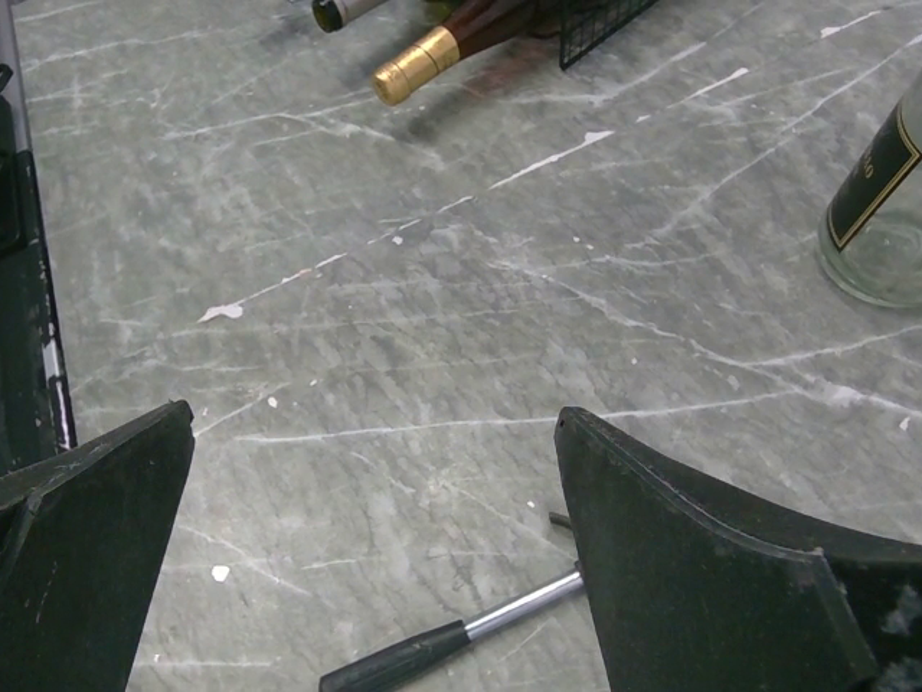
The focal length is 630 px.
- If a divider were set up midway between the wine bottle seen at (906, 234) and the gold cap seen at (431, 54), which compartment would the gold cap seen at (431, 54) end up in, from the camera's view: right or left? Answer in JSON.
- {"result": "left"}
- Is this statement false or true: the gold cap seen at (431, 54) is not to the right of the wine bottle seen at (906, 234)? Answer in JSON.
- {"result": "true"}
